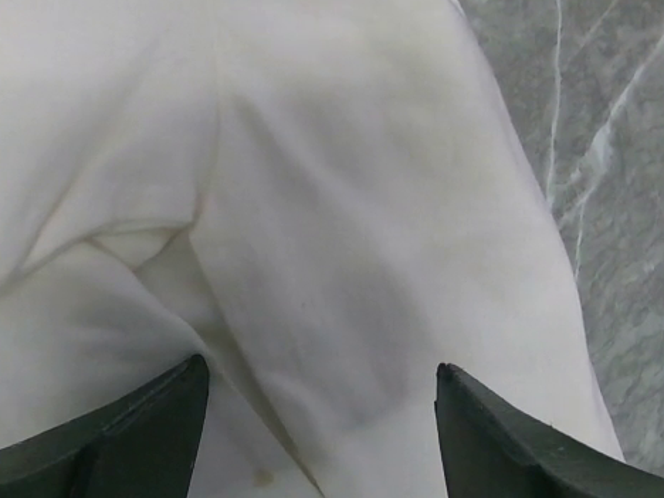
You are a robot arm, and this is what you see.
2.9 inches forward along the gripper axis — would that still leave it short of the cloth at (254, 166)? No.
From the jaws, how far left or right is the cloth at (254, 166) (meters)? Left by 0.018 meters.
